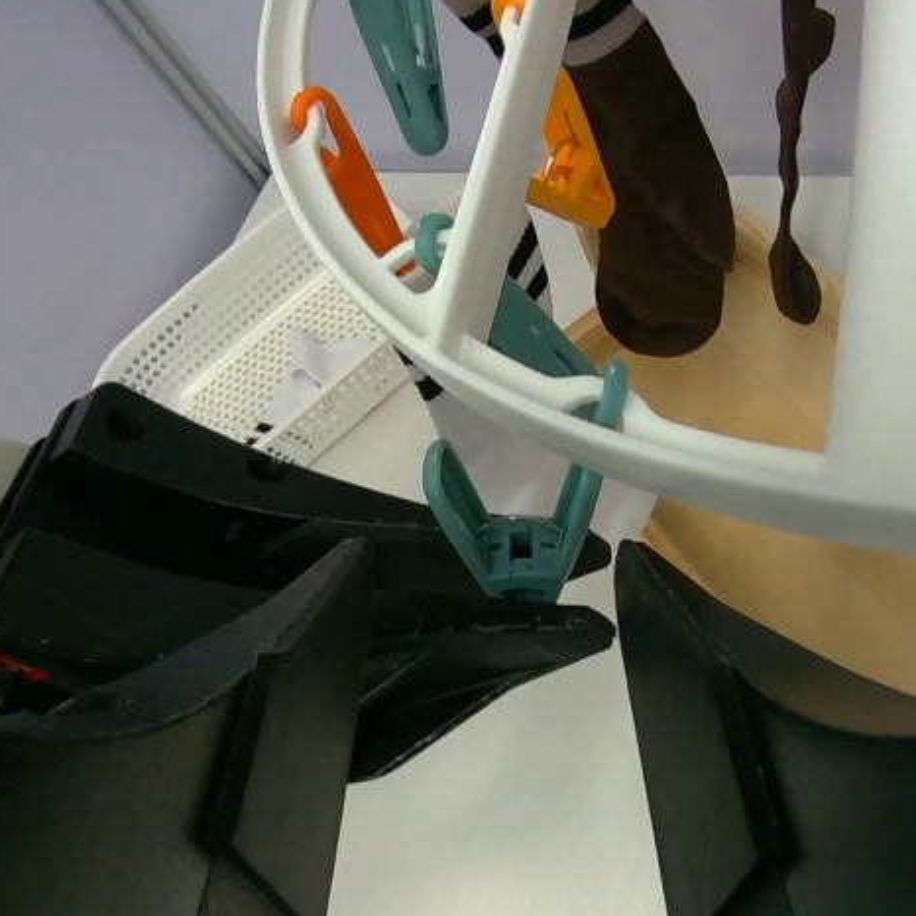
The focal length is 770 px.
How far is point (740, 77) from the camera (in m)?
0.619
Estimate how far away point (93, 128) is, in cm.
79.5
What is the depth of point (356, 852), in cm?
55.6
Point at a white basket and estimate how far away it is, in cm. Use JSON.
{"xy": [211, 354], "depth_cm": 83.1}
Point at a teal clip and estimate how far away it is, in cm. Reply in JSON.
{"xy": [390, 50], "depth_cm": 23.8}
